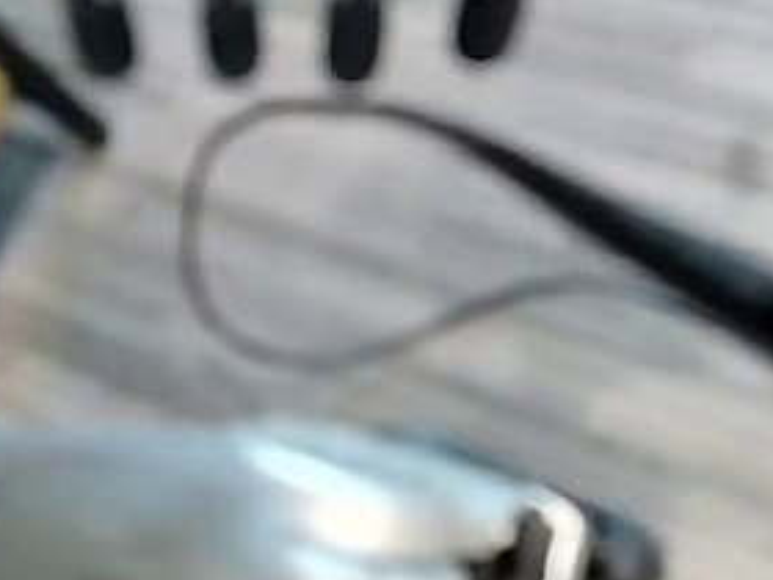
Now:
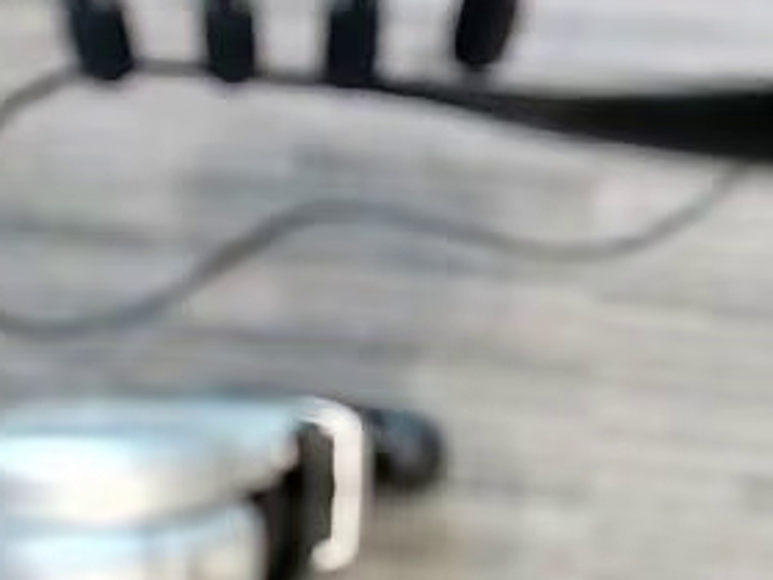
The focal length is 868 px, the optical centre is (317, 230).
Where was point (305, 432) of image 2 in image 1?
[527, 517]
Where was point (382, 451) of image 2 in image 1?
[598, 557]
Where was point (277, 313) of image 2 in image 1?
[513, 380]
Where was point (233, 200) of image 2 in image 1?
[493, 256]
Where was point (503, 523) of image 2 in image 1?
out of view
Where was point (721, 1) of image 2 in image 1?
out of view
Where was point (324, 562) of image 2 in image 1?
out of view
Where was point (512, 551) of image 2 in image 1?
out of view
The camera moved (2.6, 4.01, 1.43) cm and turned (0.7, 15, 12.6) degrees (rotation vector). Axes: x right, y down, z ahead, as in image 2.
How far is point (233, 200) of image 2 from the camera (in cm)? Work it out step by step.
Match in image 1: (493, 256)
Lens distortion: small
With the camera's turn undone = (493, 256) rotated by (-0.7, -15, -12.6) degrees = (268, 252)
Shift in y = 252 - 200 = 52 px
Pixels from centre = 252 - 230 = 22 px
Depth = (focal length × move down - pixels from centre × move ahead) / shift = (868 × 4.01 - 22 × 1.43) / 52 = (3480.68 - 31.46) / 52 = 3449.22 / 52 = 66.3 cm
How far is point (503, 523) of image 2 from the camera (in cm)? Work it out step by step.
Match in image 1: out of view, so can't triangulate
Depth ≈ 58.6 cm
